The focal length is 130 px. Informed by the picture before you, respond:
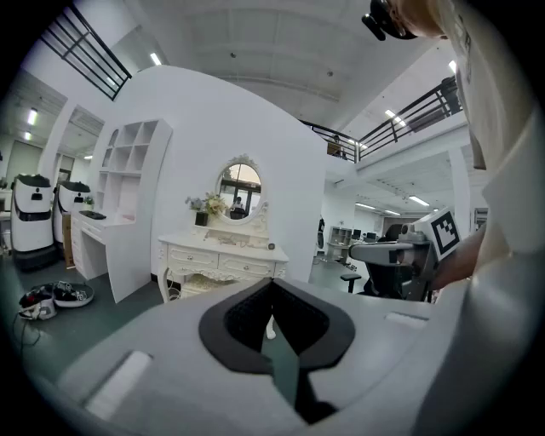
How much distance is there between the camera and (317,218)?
4.624 feet

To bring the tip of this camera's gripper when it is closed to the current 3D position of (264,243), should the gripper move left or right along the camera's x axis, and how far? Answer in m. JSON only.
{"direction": "left", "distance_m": 0.082}

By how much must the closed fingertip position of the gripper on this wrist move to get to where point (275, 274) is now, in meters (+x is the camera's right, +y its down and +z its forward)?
(0.011, 0.371, 0.792)

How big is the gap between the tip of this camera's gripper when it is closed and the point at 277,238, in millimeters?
1234

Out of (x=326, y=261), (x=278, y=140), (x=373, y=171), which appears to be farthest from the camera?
(x=326, y=261)

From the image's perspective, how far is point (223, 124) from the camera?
4.076ft

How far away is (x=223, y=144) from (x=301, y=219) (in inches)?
46.70

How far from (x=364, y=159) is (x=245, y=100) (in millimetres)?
3118

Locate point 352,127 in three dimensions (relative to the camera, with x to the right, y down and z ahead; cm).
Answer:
(310.9, -354.8, 396.8)

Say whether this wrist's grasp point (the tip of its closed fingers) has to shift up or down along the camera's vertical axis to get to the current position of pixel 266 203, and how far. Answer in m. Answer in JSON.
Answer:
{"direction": "up", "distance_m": 0.197}

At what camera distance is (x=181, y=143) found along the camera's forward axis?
1.199 m

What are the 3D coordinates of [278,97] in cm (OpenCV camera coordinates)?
(21.3, -432.6, 363.0)

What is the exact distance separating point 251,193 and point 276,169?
0.365 metres

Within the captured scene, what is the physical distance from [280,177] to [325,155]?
658 millimetres

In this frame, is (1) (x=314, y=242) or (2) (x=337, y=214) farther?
(2) (x=337, y=214)

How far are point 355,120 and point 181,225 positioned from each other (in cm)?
599.6

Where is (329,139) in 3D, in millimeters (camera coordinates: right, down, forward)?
(1715, -2392, 3392)

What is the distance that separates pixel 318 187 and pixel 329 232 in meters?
3.288

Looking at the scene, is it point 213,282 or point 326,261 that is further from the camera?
point 326,261

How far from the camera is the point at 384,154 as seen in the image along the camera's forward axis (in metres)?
2.078

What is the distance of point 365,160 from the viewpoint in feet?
8.909

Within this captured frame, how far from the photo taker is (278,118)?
1.308 meters

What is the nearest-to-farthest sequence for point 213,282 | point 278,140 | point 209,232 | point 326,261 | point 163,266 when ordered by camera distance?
1. point 163,266
2. point 213,282
3. point 209,232
4. point 278,140
5. point 326,261

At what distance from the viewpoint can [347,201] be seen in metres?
4.283

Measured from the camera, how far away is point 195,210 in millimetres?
1228

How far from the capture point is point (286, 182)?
1337mm

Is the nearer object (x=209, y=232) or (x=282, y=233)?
(x=209, y=232)
